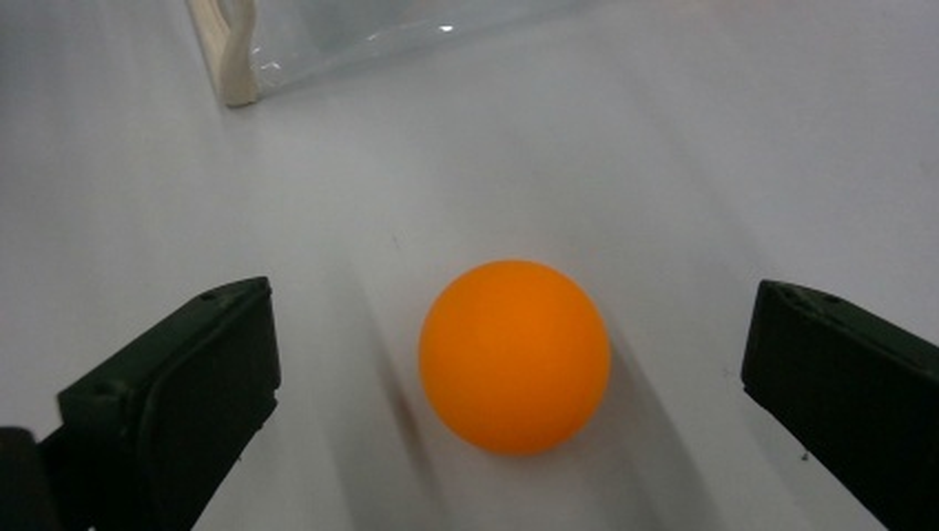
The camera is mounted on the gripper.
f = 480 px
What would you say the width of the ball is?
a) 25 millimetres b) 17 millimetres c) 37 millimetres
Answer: c
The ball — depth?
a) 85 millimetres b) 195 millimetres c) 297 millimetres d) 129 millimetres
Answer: a
